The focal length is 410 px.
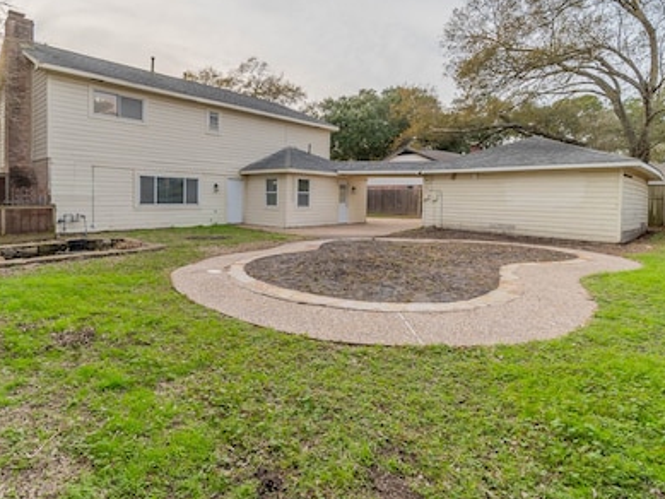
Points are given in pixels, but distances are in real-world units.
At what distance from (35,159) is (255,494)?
43.3ft

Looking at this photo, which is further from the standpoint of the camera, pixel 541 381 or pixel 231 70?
pixel 231 70

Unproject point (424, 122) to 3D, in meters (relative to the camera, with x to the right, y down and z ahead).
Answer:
(4.40, -6.36, 19.89)

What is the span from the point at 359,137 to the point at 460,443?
27.3 metres

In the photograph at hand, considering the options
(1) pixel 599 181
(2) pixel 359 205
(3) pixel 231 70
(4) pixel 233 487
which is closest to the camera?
(4) pixel 233 487

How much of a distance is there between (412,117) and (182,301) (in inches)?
734

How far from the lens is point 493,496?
2.13 metres

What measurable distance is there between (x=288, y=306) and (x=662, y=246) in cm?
1114

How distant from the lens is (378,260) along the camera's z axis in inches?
307

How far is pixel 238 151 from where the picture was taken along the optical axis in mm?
15894

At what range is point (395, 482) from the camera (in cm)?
219

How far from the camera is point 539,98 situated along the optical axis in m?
17.8

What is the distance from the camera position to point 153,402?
2764 mm

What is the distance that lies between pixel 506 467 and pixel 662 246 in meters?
12.0

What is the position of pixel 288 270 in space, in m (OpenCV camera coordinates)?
(-0.79, 0.30, 6.96)

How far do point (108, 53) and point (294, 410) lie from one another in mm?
16498

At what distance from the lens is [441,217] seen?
14.5m

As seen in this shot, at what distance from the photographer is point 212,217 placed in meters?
15.3

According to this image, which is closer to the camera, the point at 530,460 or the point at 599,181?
the point at 530,460

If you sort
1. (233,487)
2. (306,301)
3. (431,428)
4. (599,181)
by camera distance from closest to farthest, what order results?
(233,487) < (431,428) < (306,301) < (599,181)

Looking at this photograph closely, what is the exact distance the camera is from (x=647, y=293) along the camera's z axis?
20.2ft

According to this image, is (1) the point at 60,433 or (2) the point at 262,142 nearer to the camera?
(1) the point at 60,433

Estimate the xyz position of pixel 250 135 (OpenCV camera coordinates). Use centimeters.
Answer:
(-344, -476, 1628)
